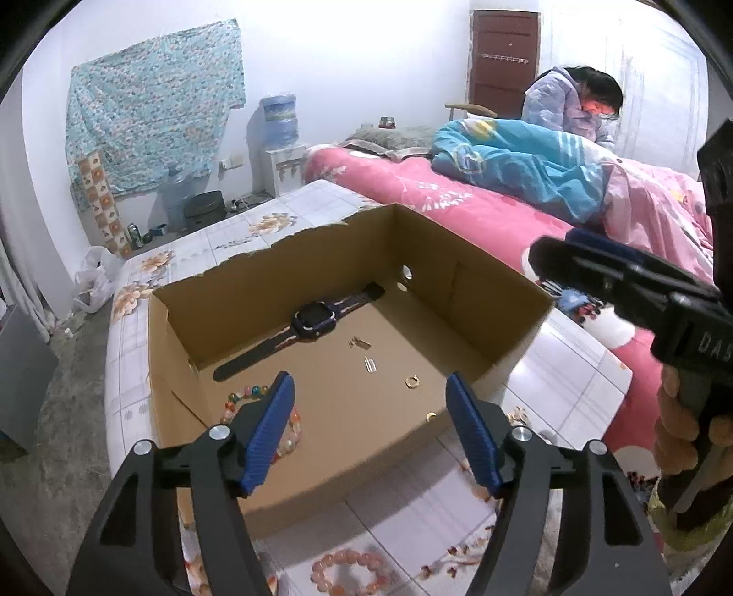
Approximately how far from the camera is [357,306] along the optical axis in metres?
0.348

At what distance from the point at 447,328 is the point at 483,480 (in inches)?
10.59

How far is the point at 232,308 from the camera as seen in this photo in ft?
0.896

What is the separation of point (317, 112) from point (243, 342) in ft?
6.677

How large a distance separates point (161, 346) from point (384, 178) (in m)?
0.582

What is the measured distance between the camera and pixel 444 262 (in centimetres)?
29.7

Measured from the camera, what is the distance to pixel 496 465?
0.063m

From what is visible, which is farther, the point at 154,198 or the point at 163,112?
the point at 154,198

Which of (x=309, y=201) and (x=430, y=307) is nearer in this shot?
(x=430, y=307)

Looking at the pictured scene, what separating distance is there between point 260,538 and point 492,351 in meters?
0.290

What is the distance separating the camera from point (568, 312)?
12.78 inches

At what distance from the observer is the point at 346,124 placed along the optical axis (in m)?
1.857

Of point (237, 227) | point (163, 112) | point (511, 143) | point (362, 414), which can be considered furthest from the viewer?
point (163, 112)

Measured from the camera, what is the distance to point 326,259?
31.4cm

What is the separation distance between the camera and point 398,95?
189.3cm

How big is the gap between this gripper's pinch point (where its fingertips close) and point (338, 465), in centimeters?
13.0

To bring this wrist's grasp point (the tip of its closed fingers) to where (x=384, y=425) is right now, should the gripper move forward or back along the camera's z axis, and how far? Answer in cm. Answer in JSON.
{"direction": "forward", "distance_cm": 11.0}

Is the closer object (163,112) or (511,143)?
(511,143)

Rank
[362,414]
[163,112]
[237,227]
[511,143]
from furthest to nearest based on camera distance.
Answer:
[163,112] > [511,143] > [237,227] > [362,414]

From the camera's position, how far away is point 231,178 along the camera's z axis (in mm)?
1698

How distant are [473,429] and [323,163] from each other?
0.845m

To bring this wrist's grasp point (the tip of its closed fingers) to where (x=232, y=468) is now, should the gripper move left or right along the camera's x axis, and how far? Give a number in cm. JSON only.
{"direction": "left", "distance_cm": 3.7}

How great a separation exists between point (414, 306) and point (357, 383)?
0.428ft

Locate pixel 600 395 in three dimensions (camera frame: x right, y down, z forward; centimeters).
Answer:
(27.0, 10.0, 23.0)

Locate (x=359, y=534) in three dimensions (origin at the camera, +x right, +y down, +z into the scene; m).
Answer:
(-0.006, 0.178, 0.170)

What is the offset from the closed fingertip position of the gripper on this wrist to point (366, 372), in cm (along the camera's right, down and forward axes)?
(0.0, 3.0, 15.2)

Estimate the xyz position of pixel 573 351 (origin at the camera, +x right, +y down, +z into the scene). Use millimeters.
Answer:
(252, 53, 274)
